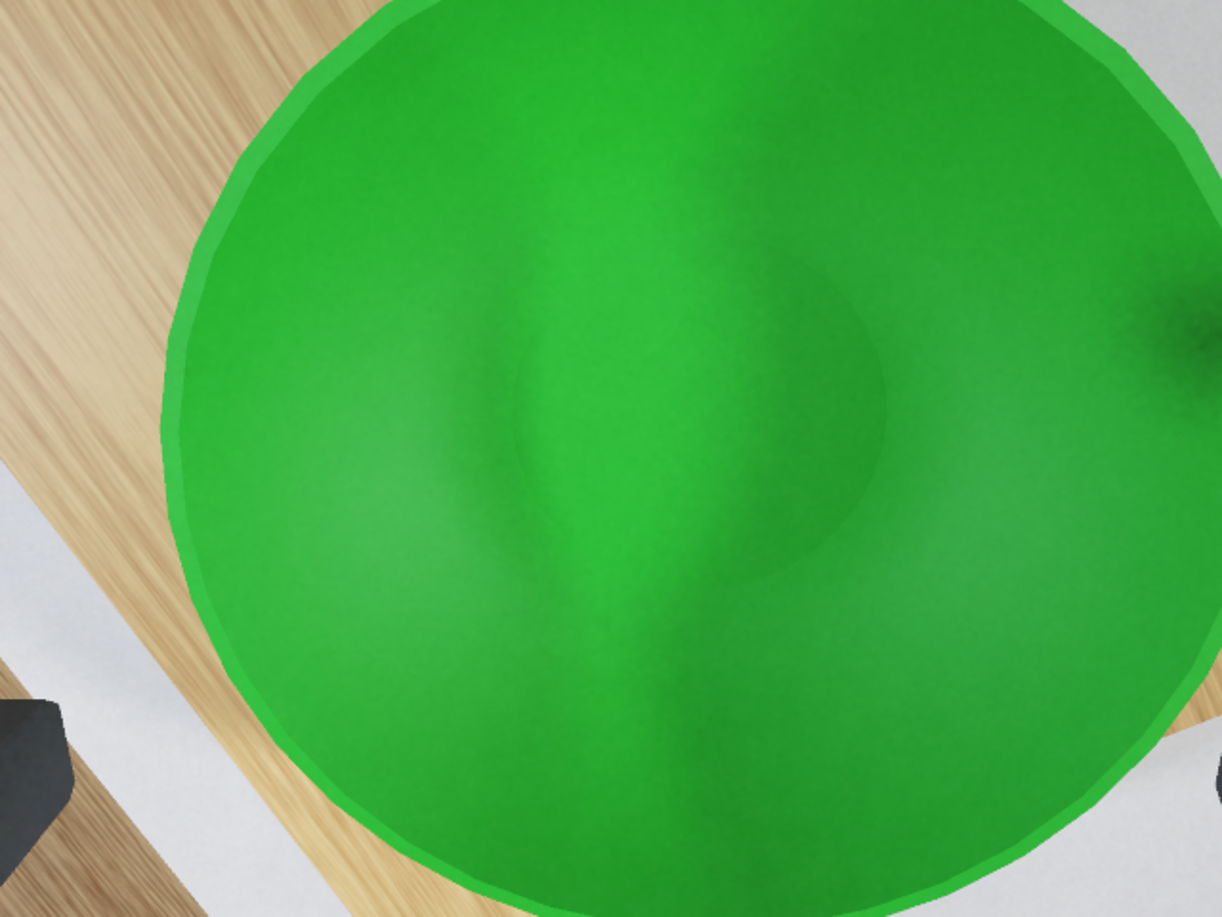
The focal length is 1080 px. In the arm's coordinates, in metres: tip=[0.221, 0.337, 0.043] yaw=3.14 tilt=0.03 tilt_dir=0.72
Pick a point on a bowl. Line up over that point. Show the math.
Bowl: pixel (709, 442)
Going straight down, the gripper lands at: (652, 368)
Gap right in the picture ~ 0.011 m
Gap up in the picture ~ -0.015 m
Picture right, in the arm's axes = (cos(yaw), sin(yaw)) = (cos(3.14), sin(3.14)) = (-1.000, 0.002)
Picture up, in the arm's axes = (-sin(yaw), cos(yaw)) = (-0.002, -1.000)
Move = gap right * picture right + gap up * picture up = 0.011 * (-1.000, 0.002) + (-0.015) * (-0.002, -1.000) = (-0.011, 0.015) m
New position = tip + move = (0.221, 0.337) + (-0.011, 0.015) = (0.210, 0.352) m
Length of the move = sqrt((-0.011)**2 + 0.015**2) = 0.019 m
Already lined up (within 0.02 m)? 0.019 < 0.02, so yes
